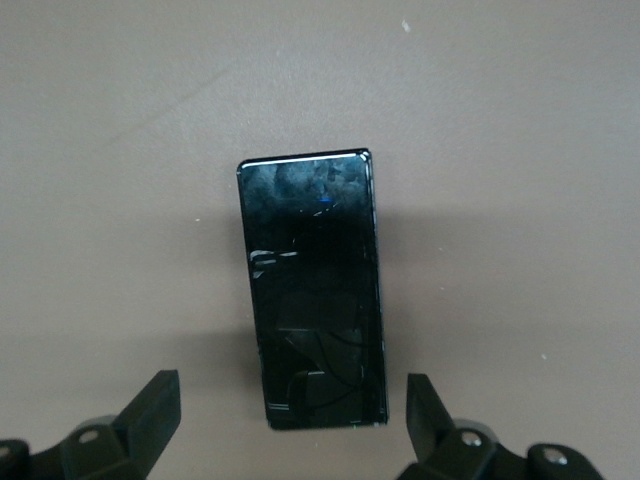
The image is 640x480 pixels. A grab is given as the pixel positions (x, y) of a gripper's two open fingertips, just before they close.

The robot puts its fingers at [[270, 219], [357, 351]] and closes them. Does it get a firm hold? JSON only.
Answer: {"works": false, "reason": "too_narrow"}

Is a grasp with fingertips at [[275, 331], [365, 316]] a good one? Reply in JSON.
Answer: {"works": false, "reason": "too_narrow"}

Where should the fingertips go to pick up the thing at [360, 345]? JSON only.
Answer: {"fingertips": [[236, 300], [397, 286]]}

